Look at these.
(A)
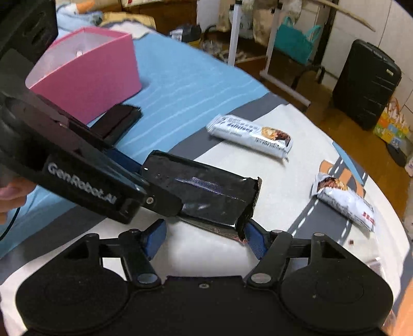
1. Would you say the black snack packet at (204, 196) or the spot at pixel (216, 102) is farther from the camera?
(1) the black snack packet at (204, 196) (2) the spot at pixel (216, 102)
2
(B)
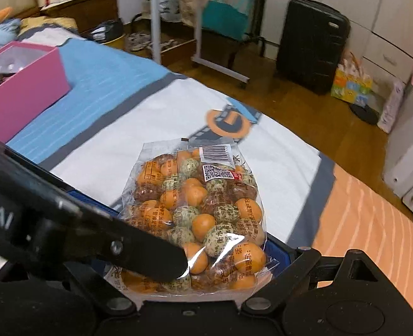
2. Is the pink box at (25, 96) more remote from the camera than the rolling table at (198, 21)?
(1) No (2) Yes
1
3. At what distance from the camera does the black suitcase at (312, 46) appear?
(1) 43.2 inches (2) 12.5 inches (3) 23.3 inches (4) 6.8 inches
1
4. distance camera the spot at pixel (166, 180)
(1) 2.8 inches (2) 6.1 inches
2
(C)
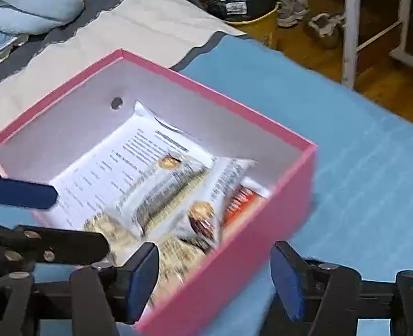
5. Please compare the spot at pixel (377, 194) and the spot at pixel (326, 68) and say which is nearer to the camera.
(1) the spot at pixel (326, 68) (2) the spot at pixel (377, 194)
2
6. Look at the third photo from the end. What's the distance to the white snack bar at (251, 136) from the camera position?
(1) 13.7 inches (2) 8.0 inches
2
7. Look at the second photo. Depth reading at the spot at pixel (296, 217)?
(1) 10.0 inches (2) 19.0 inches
1
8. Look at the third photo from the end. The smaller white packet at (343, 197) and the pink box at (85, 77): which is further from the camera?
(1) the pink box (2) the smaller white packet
1
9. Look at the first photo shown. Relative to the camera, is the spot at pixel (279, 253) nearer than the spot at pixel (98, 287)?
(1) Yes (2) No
2
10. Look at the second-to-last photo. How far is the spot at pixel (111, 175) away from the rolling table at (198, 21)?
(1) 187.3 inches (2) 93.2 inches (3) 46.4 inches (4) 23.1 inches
3
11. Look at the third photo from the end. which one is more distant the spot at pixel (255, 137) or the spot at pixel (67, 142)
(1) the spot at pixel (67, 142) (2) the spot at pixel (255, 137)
2
